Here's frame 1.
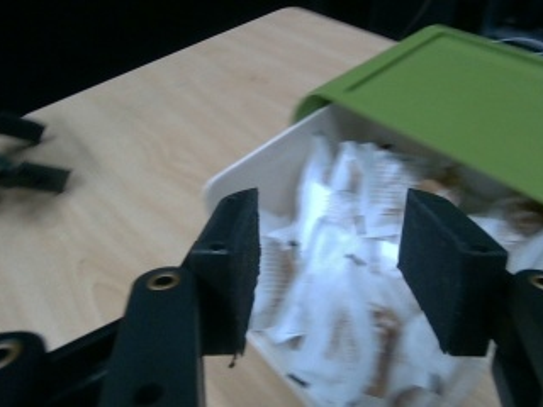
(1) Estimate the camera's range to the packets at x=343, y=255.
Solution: 18.6 cm.
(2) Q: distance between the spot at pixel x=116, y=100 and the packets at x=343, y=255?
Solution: 37.6 cm.
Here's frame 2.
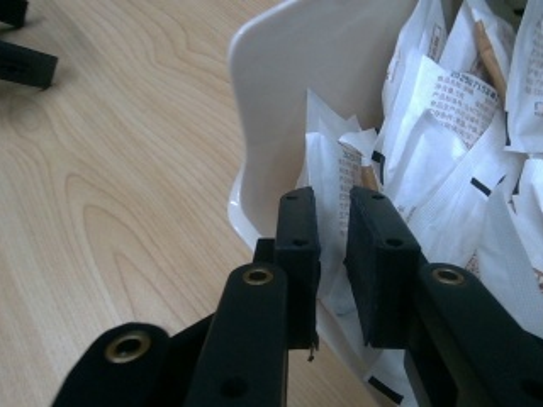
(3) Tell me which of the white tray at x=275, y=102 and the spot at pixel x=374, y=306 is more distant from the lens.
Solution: The white tray at x=275, y=102.
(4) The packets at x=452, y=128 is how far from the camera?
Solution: 11.2 cm.
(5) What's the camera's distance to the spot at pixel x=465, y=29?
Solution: 11.9 cm.
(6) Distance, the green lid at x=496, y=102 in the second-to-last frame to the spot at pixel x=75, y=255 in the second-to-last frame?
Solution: 30.9 cm.
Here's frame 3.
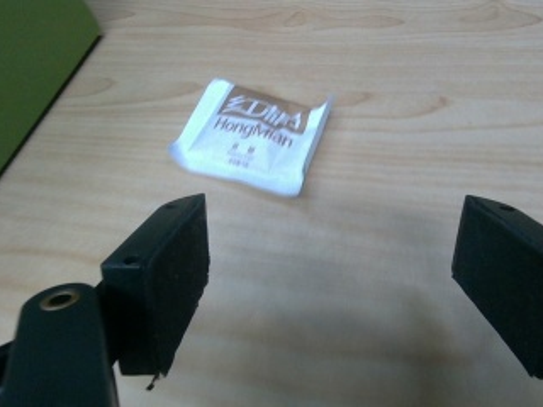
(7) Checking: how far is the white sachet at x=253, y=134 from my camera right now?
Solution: 16.1 cm.
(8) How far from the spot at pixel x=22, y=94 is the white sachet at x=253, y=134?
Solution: 11.9 cm.
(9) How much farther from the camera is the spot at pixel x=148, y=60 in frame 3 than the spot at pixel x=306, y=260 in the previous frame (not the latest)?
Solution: 13.9 cm.
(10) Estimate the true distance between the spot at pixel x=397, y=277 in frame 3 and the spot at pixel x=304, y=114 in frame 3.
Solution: 8.2 cm.
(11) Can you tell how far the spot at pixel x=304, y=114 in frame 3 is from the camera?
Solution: 16.6 cm.
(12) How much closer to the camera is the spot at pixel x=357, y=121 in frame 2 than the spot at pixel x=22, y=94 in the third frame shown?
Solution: 4.4 cm.
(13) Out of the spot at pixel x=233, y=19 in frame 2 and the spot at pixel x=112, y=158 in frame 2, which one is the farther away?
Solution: The spot at pixel x=233, y=19 in frame 2.
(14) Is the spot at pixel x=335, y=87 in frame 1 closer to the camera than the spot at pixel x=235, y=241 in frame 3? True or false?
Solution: False.
